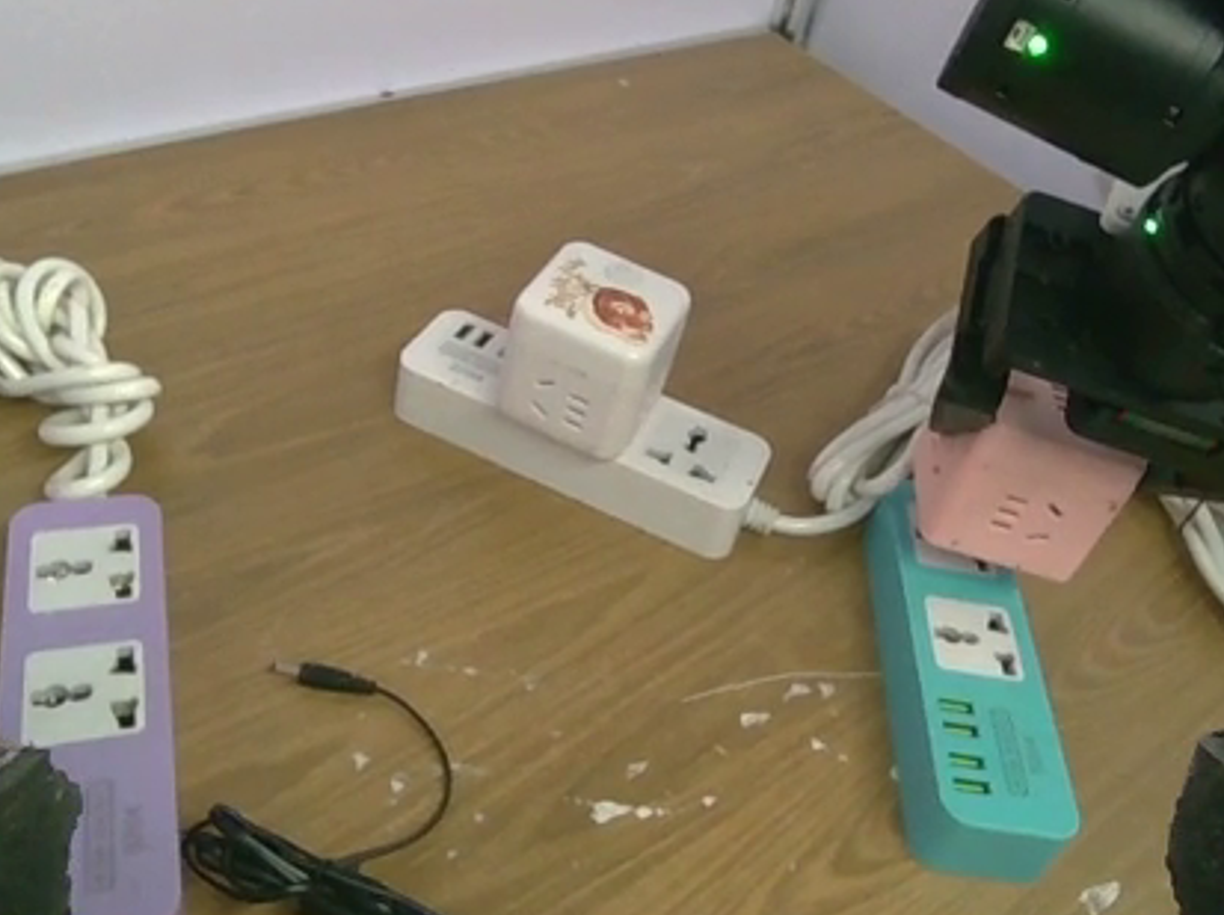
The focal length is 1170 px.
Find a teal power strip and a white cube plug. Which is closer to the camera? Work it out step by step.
Teal power strip: at (985, 792), depth ≈ 38.0 cm
White cube plug: at (597, 324), depth ≈ 43.1 cm
Comparison: 38.0 < 43.1
Closer to the camera: teal power strip
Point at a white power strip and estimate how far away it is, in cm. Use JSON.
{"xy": [689, 472], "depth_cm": 46.9}
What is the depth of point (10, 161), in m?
0.605
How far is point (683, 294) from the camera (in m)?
0.456
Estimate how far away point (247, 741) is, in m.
0.379
